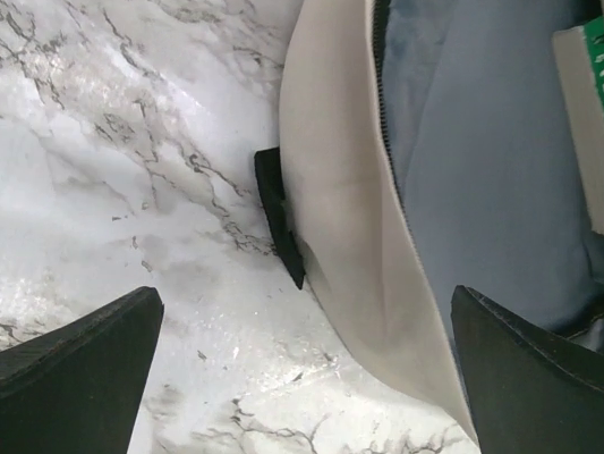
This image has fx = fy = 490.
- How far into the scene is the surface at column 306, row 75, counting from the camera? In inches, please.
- 8.4 in.
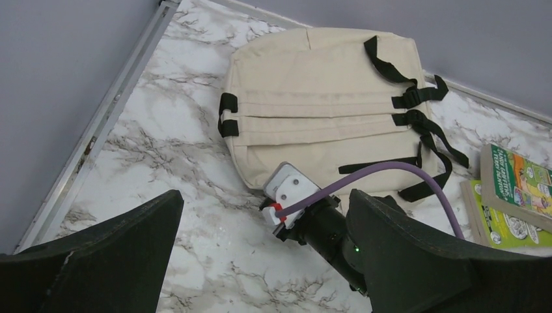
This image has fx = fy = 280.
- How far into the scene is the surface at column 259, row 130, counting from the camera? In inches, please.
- 18.3 in.
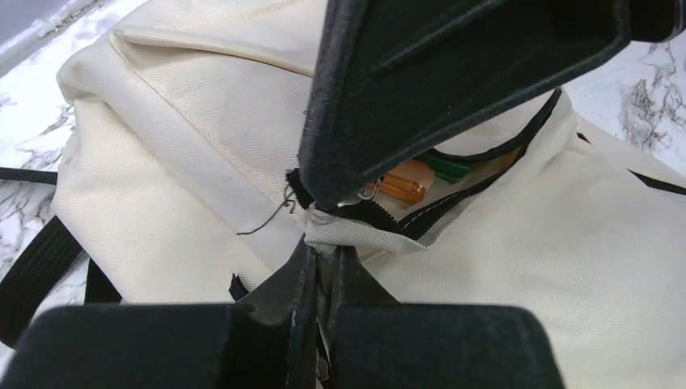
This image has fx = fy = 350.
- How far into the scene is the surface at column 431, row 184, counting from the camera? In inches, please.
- 7.7 in.
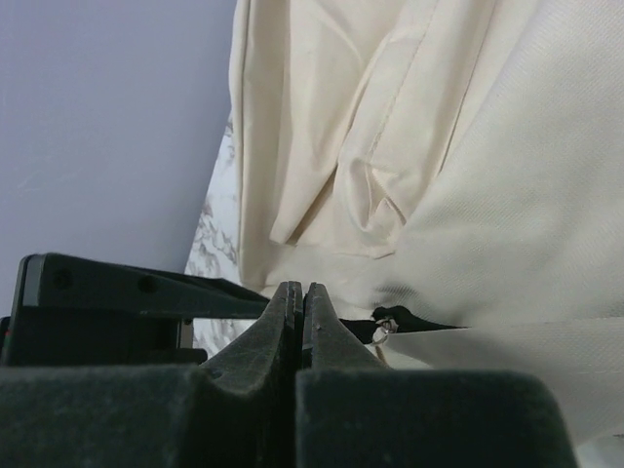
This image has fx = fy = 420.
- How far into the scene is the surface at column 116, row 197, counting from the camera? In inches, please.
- 23.3 in.
